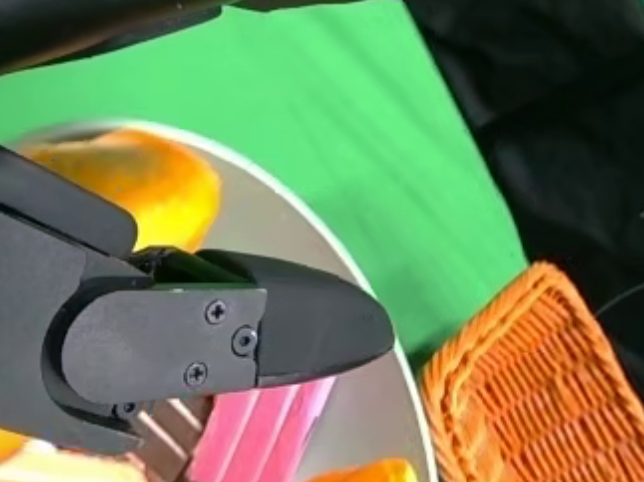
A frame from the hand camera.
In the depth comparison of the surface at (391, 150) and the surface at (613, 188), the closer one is the surface at (391, 150).
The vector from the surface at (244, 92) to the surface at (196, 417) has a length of 21 cm.
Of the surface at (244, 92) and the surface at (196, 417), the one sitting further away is the surface at (244, 92).
